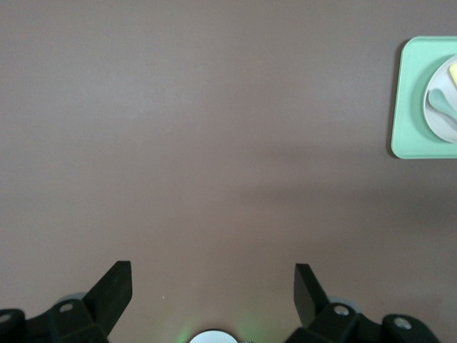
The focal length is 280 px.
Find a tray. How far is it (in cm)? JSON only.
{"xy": [424, 53], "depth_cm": 60.9}
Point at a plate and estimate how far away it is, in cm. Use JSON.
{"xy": [443, 125], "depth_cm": 63.6}
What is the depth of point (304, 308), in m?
0.129
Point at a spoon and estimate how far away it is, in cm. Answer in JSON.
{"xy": [438, 101], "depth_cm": 62.3}
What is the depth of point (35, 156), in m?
0.616
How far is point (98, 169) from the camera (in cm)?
62.9
